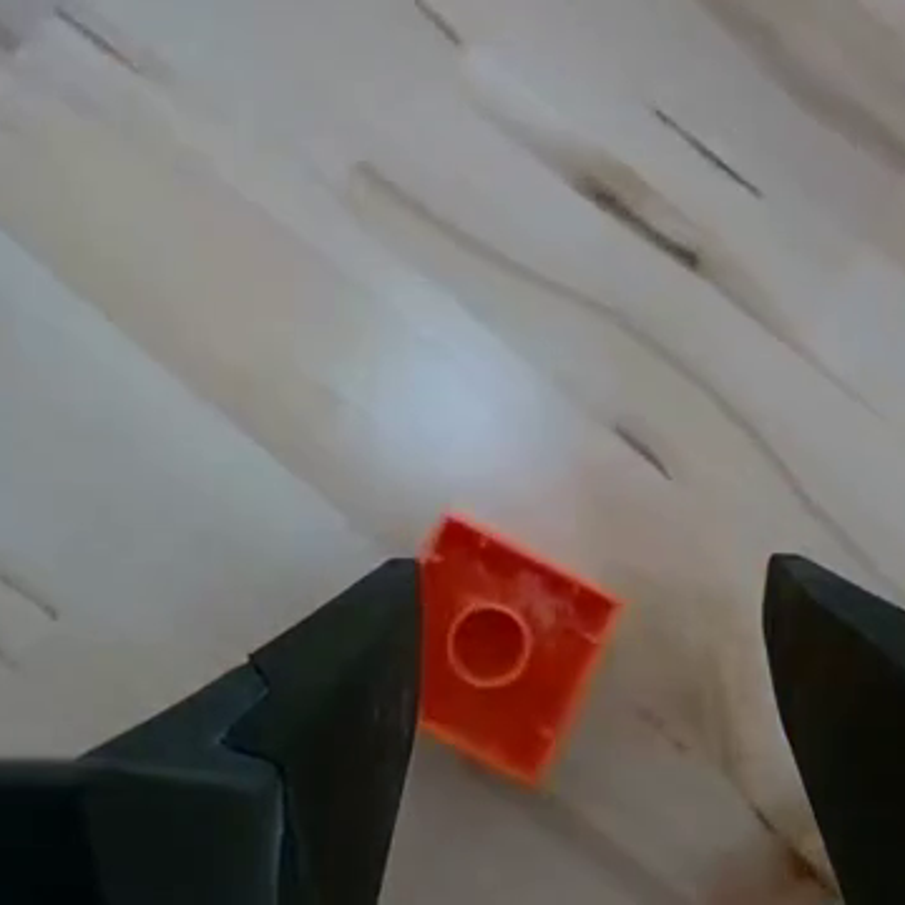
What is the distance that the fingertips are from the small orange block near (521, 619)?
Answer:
The gap is 2.0 centimeters.
